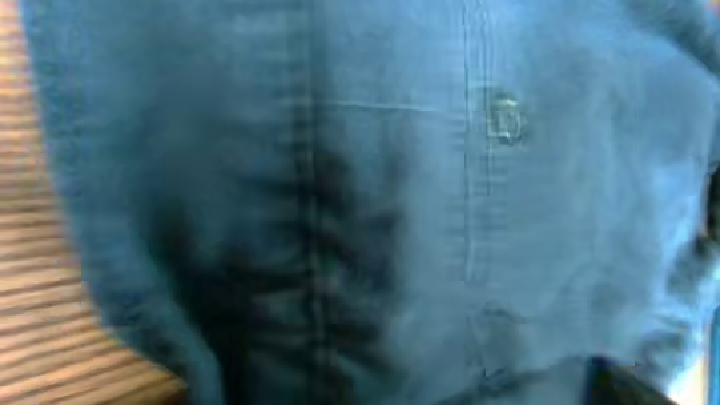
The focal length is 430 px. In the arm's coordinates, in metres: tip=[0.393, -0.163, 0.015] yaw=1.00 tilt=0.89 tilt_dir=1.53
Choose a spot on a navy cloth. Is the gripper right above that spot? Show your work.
Navy cloth: at (395, 181)
Going straight down, the gripper lands at: (364, 354)
Error right in the image ~ 0.009 m
Error up in the image ~ 0.043 m
Image right, in the arm's axes = (cos(yaw), sin(yaw)) = (cos(1.00), sin(1.00)) = (0.540, 0.841)
Image up, in the arm's axes = (-sin(yaw), cos(yaw)) = (-0.841, 0.540)
Move = error right * image right + error up * image up = 0.009 * (0.540, 0.841) + 0.043 * (-0.841, 0.540) = (-0.031, 0.031) m
New position = tip + move = (0.393, -0.163) + (-0.031, 0.031) = (0.362, -0.132) m
Length of the move = sqrt((-0.031)**2 + 0.031**2) = 0.044 m
Lined up (within 0.02 m)? 0.044 >= 0.02, so no
